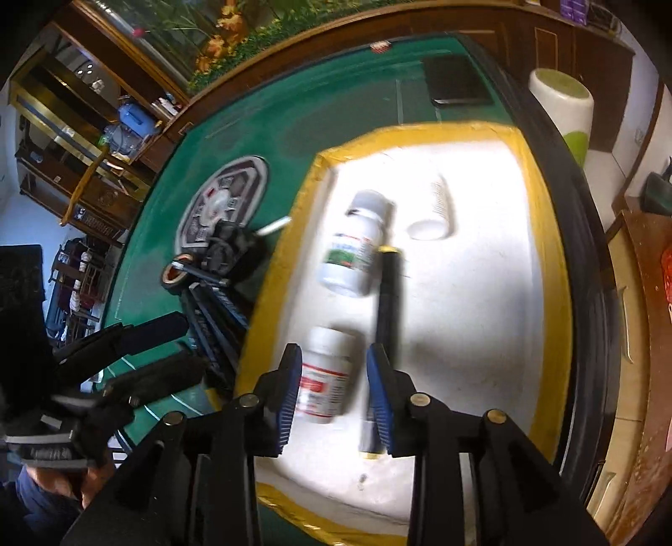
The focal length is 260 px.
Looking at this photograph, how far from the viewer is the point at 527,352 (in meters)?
0.13

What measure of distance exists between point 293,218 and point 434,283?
0.13 meters

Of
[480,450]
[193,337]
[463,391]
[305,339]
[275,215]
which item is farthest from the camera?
[275,215]

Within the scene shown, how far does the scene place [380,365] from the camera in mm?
99

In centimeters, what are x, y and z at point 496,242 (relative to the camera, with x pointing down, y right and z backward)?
(-3.0, 11.9, -16.2)

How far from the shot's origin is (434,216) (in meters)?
0.17

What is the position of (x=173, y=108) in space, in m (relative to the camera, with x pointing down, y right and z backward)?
(-1.108, -1.019, -1.111)

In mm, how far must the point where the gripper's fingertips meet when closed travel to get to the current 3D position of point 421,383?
68

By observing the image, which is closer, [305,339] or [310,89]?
[305,339]

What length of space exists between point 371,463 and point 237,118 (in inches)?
25.58

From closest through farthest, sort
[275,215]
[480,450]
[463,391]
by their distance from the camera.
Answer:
[480,450] < [463,391] < [275,215]

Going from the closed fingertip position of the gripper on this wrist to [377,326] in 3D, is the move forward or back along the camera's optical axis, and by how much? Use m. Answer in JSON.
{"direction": "forward", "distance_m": 0.045}

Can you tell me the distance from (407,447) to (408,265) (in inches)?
5.70

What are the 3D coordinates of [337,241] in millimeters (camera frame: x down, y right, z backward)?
(-30, 2, -184)

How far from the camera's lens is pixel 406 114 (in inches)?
10.13

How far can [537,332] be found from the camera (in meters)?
0.13

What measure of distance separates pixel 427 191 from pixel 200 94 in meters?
1.60

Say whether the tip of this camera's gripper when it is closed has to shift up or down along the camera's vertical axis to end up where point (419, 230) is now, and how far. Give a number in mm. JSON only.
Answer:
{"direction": "up", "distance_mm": 75}

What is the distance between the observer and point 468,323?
0.509 ft

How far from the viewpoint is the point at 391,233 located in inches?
8.00

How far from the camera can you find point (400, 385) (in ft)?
0.28

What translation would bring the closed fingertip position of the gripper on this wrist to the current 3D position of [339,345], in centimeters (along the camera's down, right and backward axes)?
(0.4, 0.2, -3.8)

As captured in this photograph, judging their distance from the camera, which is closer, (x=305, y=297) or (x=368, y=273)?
(x=368, y=273)

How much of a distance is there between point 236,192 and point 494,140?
32.6 cm

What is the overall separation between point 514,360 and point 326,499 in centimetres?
16.7

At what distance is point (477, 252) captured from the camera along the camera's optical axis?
167mm

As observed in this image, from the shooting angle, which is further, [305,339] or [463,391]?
[305,339]
